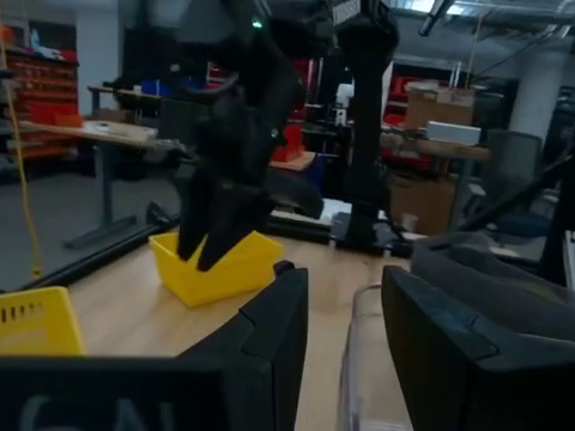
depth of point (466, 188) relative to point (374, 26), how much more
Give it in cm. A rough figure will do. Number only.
208
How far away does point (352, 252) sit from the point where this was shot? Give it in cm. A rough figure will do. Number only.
79
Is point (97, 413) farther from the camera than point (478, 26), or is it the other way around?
point (478, 26)
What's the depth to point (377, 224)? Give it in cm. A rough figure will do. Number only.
82
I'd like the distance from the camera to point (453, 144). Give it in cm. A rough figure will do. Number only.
223
